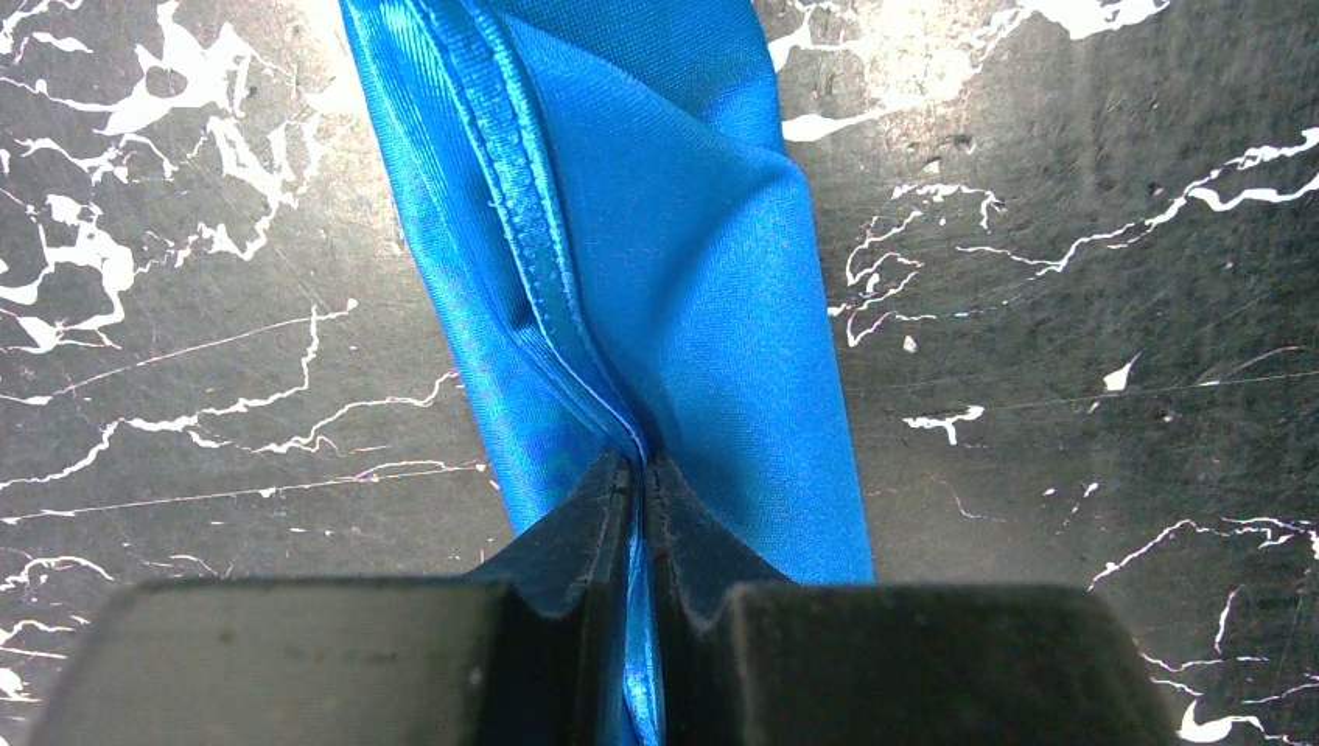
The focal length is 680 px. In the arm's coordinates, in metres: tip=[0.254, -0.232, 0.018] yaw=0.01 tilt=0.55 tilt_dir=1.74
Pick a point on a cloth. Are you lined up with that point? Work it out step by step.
Cloth: pixel (602, 198)
Where the gripper would land: (639, 447)
Offset right in the image ≈ -0.006 m
Offset up in the image ≈ 0.056 m
Image right, in the arm's axes = (cos(yaw), sin(yaw)) = (cos(0.01), sin(0.01)) = (1.000, 0.010)
Image up, in the arm's axes = (-sin(yaw), cos(yaw)) = (-0.010, 1.000)
Move = offset right × image right + offset up × image up = -0.006 × (1.000, 0.010) + 0.056 × (-0.010, 1.000) = (-0.007, 0.056) m
Target = tip + move = (0.254, -0.232) + (-0.007, 0.056) = (0.247, -0.176) m
Distance to move = √((-0.007)² + 0.056²) = 0.056 m
Lined up (within 0.02 m)? 0.056 ≥ 0.02, so no
